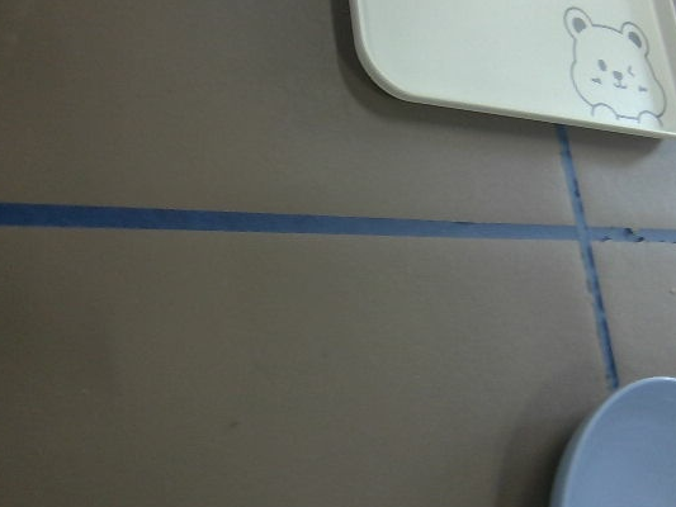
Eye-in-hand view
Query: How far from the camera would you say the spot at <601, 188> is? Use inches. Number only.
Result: 16.4
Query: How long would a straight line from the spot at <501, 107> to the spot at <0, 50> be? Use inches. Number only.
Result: 10.9
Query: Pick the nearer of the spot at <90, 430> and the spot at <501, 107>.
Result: spot at <90, 430>
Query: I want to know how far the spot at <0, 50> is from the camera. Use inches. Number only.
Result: 10.1
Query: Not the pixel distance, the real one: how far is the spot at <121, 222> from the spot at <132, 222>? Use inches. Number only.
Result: 0.2
